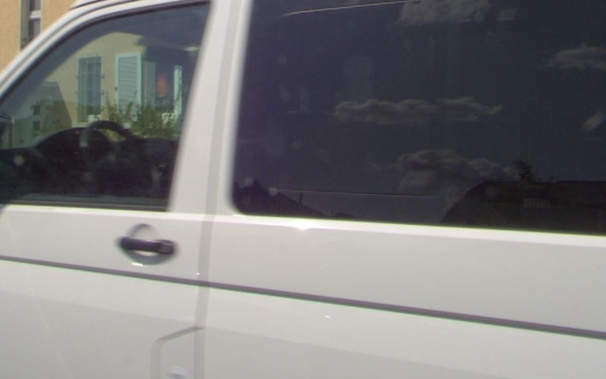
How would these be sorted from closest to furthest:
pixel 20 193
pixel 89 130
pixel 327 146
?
pixel 327 146 → pixel 20 193 → pixel 89 130

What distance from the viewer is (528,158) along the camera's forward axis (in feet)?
4.70

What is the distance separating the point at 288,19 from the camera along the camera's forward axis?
1.78m

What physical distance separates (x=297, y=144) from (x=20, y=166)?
1013 millimetres

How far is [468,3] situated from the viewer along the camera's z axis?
1609 millimetres

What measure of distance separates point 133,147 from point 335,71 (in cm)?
106

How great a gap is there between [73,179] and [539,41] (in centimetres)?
184

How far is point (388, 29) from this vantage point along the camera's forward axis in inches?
69.9

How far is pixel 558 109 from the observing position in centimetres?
143

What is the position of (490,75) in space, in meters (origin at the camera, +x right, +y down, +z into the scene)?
(0.40, -0.24, 1.51)

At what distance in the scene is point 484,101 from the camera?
1533 mm

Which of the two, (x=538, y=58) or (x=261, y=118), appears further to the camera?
(x=261, y=118)

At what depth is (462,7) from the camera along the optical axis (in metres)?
1.58

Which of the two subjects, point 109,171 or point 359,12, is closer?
point 359,12

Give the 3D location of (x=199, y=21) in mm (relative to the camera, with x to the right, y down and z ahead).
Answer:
(-314, -488, 1985)

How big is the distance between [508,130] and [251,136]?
0.65 m

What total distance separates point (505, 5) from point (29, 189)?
63.0 inches

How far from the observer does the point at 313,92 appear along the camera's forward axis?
1.69 m

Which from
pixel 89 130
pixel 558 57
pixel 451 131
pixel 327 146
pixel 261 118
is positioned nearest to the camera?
pixel 558 57

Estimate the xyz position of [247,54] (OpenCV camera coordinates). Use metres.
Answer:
(-0.15, -0.35, 1.78)

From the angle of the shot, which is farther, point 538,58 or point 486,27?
point 486,27

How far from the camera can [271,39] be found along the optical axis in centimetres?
172

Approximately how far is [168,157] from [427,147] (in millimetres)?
708
